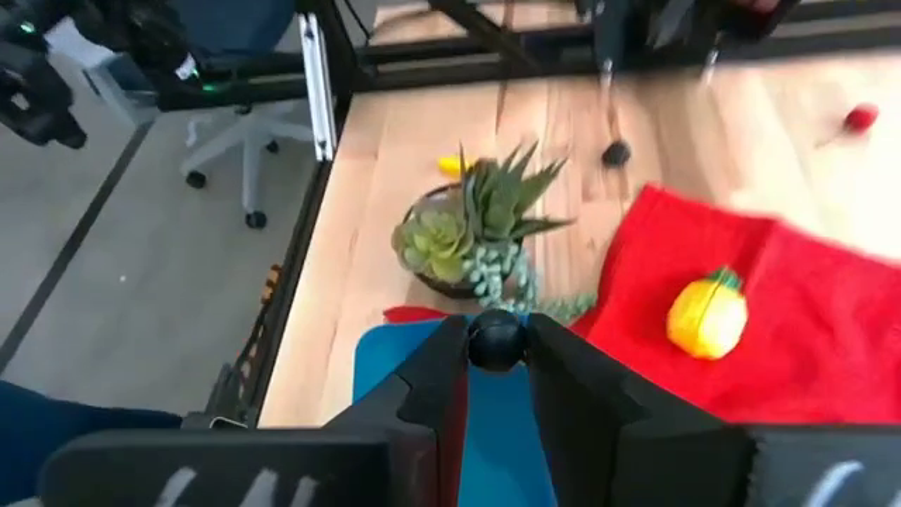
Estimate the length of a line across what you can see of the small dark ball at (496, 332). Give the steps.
Real span ≈ 1.3 cm
Edge pixels: (496, 310), (496, 371)
Span in pixels = 371 − 310 = 61 px
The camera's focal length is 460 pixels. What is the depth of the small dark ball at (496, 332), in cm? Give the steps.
Depth = focal length × real span ÷ span in pixels = 460 × 1.3 ÷ 61 = 9.8 cm
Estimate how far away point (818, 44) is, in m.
0.486
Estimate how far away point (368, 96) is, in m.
0.576
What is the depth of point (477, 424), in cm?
34.8
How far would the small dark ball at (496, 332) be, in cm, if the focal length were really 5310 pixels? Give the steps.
Depth = focal length × real span ÷ span in pixels = 5310 × 1.3 ÷ 61 = 113.2 cm
